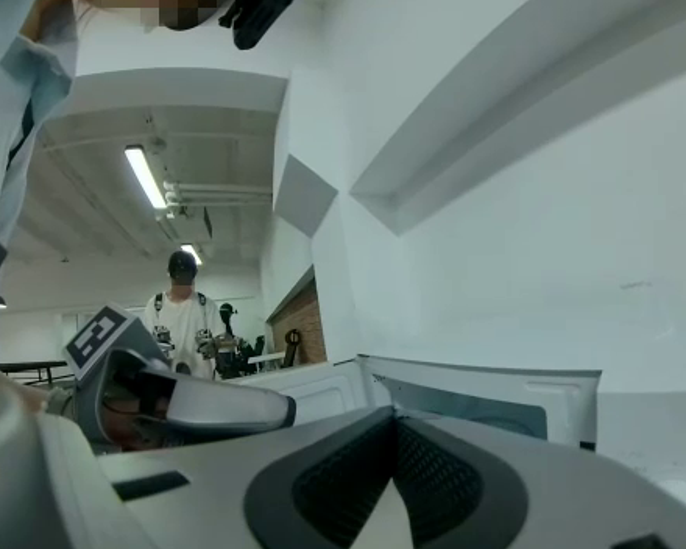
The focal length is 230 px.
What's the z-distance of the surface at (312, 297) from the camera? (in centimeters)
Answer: 180.5 cm.
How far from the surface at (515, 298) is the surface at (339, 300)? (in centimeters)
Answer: 51.4 cm.
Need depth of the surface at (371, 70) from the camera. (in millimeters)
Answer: 579 mm.
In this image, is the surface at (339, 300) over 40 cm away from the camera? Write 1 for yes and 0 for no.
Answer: 1
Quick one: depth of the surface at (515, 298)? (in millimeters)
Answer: 385 mm.
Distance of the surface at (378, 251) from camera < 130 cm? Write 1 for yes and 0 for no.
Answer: 1
